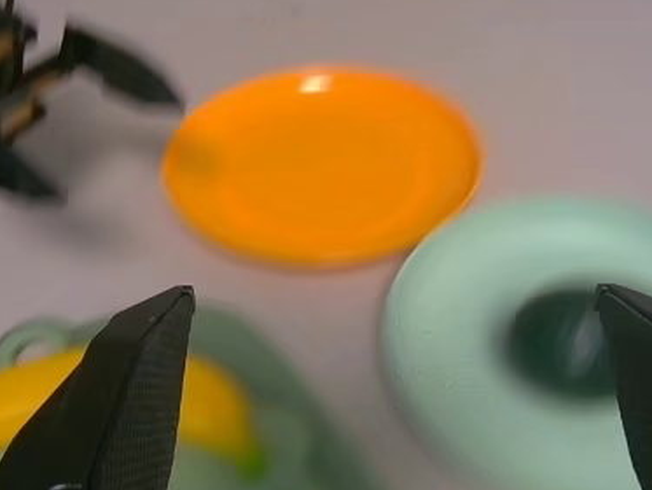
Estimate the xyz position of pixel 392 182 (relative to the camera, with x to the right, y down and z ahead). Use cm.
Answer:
(4.0, -3.7, 41.6)

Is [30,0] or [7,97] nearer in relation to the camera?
[7,97]

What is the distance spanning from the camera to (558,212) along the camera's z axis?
15.24 inches

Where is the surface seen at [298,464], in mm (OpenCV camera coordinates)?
(-12, 94, 291)

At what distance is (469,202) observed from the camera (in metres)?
0.388

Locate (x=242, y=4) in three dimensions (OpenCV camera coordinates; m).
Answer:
(-0.070, -0.201, 0.582)

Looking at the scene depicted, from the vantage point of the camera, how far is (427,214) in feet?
1.281

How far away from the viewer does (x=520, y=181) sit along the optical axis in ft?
1.357

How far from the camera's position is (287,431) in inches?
11.88

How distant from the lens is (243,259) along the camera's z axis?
0.381 m

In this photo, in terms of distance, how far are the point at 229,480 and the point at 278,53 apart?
0.341 metres

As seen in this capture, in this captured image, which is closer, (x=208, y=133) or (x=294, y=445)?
(x=294, y=445)

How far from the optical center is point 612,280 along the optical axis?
0.353m

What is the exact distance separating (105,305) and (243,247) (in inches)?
3.09

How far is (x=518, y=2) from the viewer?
1.902 ft

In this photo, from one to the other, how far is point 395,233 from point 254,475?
0.517 feet

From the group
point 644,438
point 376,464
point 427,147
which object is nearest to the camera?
point 644,438

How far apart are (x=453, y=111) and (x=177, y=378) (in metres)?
0.353

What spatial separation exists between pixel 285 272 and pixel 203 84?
18.7 centimetres

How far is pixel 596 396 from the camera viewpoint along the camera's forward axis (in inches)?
11.96

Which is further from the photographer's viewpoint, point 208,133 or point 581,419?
point 208,133

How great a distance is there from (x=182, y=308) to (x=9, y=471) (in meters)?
0.045

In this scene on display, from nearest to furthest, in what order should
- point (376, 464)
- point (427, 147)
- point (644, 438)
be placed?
point (644, 438) → point (376, 464) → point (427, 147)
